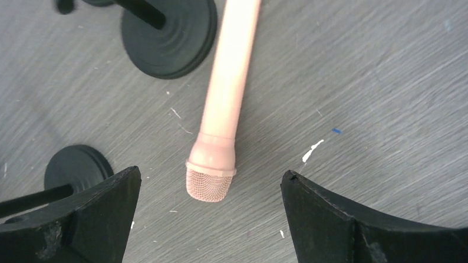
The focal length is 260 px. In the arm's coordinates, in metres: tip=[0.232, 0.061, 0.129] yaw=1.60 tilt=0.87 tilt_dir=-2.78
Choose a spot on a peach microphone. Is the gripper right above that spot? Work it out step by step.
Peach microphone: pixel (210, 163)
Spot straight below the gripper: (253, 155)
Gap right in the picture ~ -0.029 m
Gap up in the picture ~ -0.004 m
Picture right, in the arm's axes = (cos(yaw), sin(yaw)) = (cos(1.60), sin(1.60)) = (-0.029, 1.000)
Picture up, in the arm's axes = (-sin(yaw), cos(yaw)) = (-1.000, -0.029)
Move = gap right * picture right + gap up * picture up = -0.029 * (-0.029, 1.000) + (-0.004) * (-1.000, -0.029) = (0.005, -0.029) m
Goal = tip + move = (0.232, 0.061) + (0.005, -0.029) = (0.237, 0.032) m
Length of the move = sqrt(0.005**2 + (-0.029)**2) = 0.029 m
Lined up (within 0.02 m)? 0.029 >= 0.02, so no
